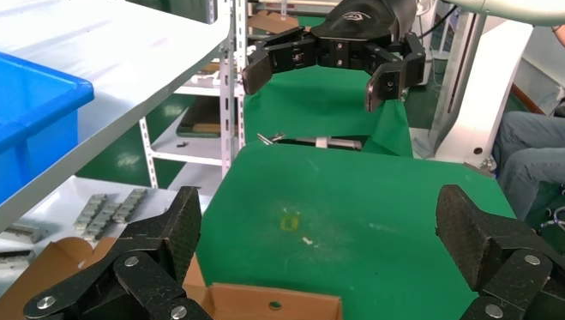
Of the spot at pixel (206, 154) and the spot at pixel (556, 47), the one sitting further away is the spot at pixel (556, 47).
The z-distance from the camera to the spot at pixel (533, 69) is 3298 mm.
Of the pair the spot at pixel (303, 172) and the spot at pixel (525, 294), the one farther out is the spot at pixel (303, 172).
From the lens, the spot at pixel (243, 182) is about 785 mm away.
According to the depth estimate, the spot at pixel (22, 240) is 745 mm from the camera.
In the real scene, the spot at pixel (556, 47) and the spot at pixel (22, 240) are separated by 3711 mm, point to point.
